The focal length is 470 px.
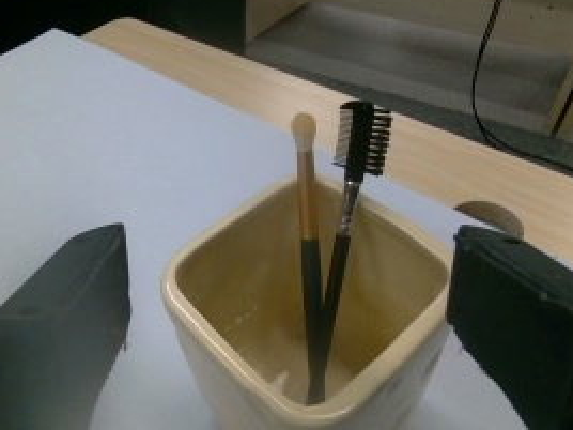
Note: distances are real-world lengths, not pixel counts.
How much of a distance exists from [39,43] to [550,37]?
1.213 m

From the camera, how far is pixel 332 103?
18.04 inches

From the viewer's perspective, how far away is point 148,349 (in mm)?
260

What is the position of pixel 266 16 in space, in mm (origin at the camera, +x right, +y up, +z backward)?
(-84, 787, -1847)

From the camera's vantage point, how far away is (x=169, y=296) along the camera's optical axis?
0.503 feet

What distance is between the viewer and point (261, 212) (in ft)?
0.610

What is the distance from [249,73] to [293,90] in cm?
6.0

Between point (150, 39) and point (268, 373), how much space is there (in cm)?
48.0

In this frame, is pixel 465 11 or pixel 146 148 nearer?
pixel 146 148

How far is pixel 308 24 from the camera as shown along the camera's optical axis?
1901 mm

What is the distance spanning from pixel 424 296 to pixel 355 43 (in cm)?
173.5

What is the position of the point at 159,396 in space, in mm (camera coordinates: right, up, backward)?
(-68, -97, -240)

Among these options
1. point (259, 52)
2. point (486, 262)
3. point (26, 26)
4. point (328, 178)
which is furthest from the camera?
point (259, 52)

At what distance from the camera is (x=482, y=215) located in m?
0.352

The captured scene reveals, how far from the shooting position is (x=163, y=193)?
35.0 cm

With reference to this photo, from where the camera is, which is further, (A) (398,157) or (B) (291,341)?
(A) (398,157)

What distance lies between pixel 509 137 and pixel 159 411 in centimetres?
140.6

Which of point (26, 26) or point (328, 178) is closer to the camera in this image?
point (328, 178)

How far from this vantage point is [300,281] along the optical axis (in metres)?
0.232

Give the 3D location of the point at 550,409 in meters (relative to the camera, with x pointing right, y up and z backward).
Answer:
(0.039, -0.029, -0.072)

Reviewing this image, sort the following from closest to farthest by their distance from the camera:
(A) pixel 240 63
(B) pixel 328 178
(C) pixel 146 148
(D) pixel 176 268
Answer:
1. (D) pixel 176 268
2. (B) pixel 328 178
3. (C) pixel 146 148
4. (A) pixel 240 63

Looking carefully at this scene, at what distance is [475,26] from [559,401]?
142.6 centimetres

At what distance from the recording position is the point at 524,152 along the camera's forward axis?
1345 mm
